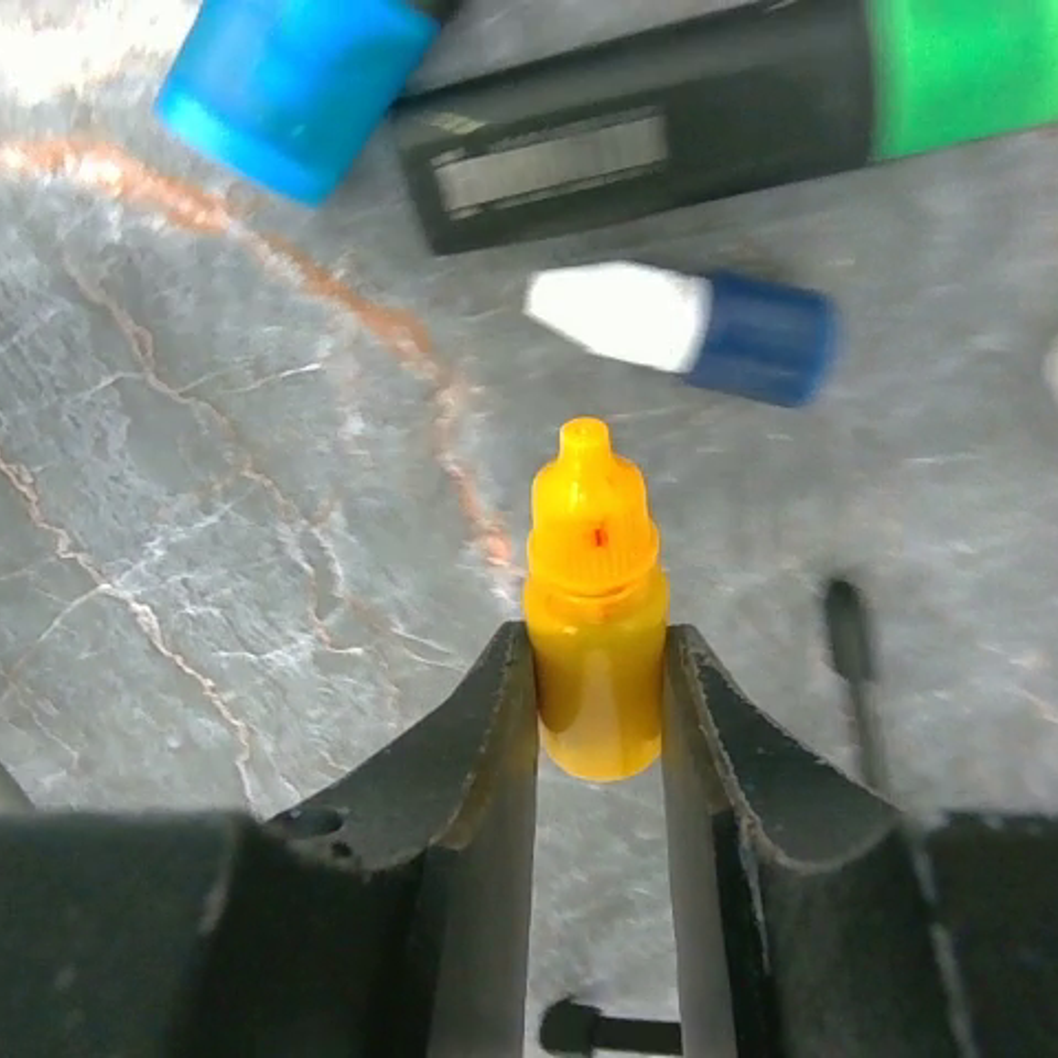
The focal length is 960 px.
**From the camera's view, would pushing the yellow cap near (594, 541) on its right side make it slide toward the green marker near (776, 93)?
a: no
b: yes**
a

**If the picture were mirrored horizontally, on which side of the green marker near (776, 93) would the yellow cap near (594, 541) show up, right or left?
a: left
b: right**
b

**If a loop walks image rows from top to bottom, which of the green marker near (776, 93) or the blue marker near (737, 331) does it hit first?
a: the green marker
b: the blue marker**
a

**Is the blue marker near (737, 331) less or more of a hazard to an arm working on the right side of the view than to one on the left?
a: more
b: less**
a

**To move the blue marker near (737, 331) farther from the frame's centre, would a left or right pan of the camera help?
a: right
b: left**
b

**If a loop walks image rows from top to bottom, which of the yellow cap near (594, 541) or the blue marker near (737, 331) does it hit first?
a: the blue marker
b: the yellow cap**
a

